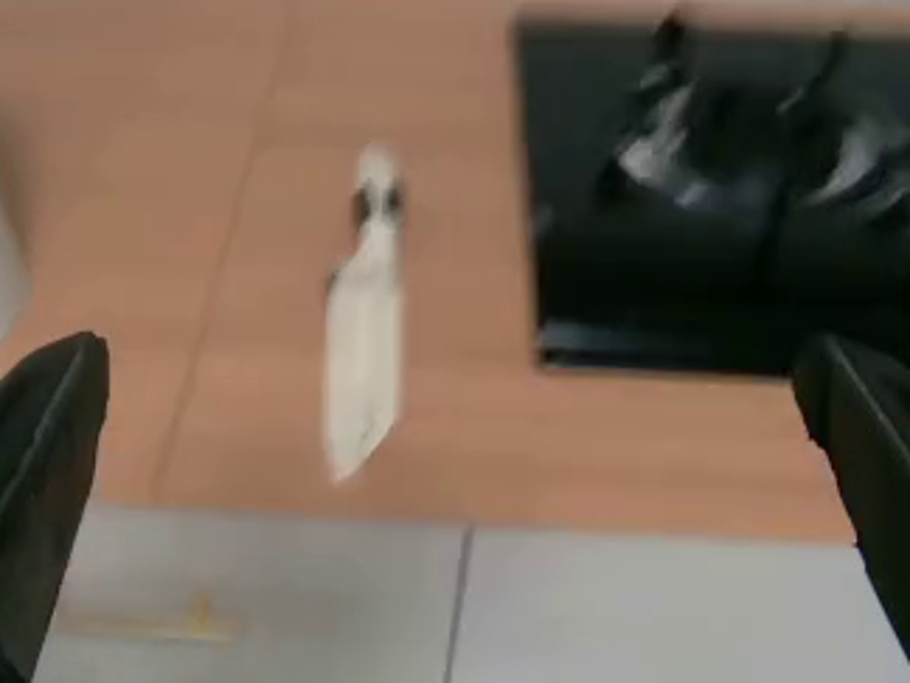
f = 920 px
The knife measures 4.5cm across.
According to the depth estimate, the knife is 54.2cm from the camera.
